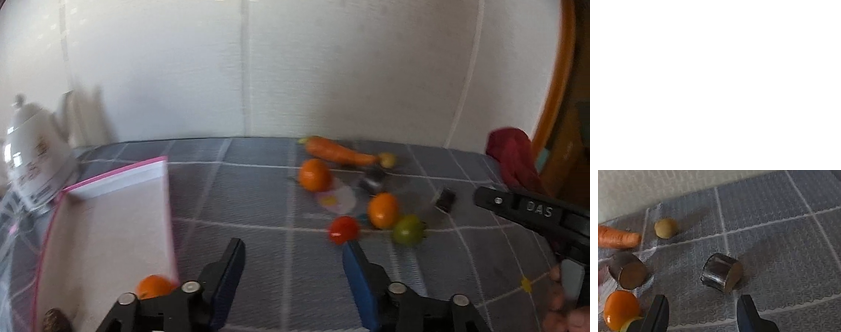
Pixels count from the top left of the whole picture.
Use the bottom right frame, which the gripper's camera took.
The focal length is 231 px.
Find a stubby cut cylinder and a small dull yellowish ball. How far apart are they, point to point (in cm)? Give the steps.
Stubby cut cylinder: at (721, 276), depth ≈ 19.4 cm
Small dull yellowish ball: at (666, 228), depth ≈ 27.2 cm
Difference in the image plane ≈ 7.4 cm
Depth difference = 27.2 − 19.4 = 7.8 cm
Total distance = √(difference in the image plane² + depth difference²) = √(7.4² + 7.8²) = 10.8 cm
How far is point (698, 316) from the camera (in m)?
0.20
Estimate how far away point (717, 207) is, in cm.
30.0
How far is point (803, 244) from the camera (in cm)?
22.3
